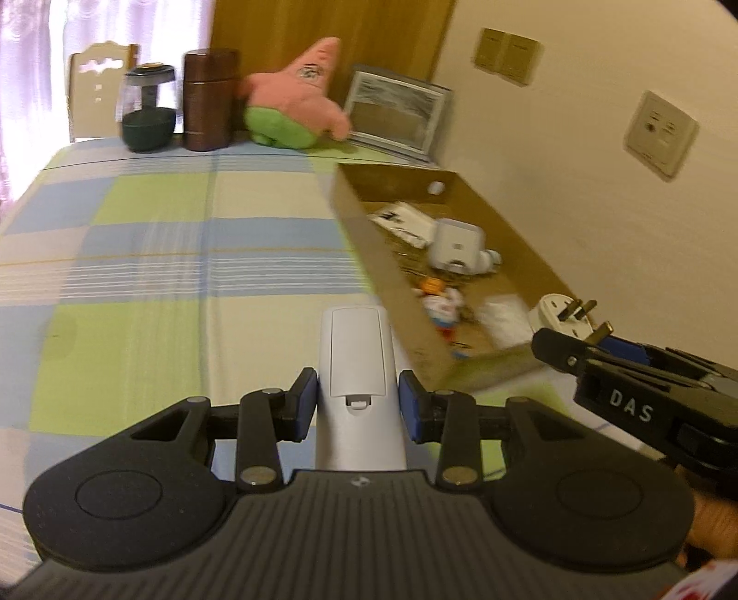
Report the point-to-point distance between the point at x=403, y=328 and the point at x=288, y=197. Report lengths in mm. Close to 291 millimeters.
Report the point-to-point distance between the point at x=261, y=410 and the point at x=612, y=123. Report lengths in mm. Close to 507 millimeters.
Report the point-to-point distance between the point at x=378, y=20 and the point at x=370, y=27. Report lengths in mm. Close to 28 millimeters.
